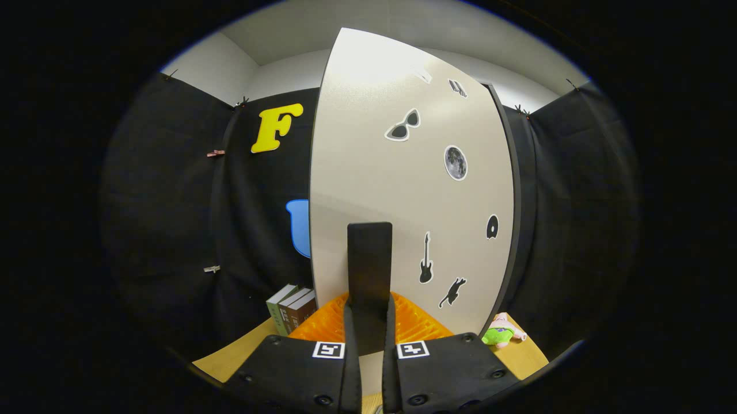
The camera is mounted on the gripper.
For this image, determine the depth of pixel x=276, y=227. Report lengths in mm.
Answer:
I'd estimate 740 mm.
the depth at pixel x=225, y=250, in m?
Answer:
The depth is 0.776 m.
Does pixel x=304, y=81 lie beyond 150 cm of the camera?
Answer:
No.
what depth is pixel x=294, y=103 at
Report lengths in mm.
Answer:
It's about 746 mm away.
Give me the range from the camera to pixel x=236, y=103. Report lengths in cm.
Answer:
Depth: 79.6 cm.
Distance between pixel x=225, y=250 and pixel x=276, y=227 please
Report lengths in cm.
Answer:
Roughly 41.2 cm.
